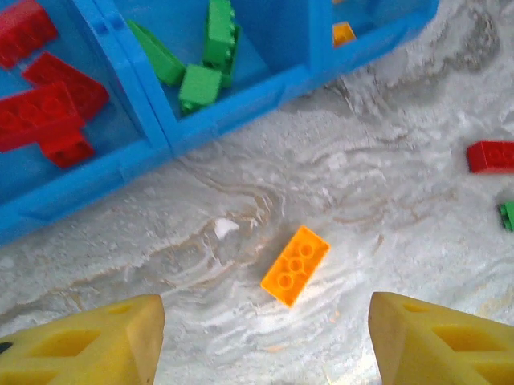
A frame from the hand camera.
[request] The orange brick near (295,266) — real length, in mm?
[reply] 64 mm
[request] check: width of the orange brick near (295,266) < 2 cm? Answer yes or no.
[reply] no
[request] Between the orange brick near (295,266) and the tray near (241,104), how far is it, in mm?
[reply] 144 mm
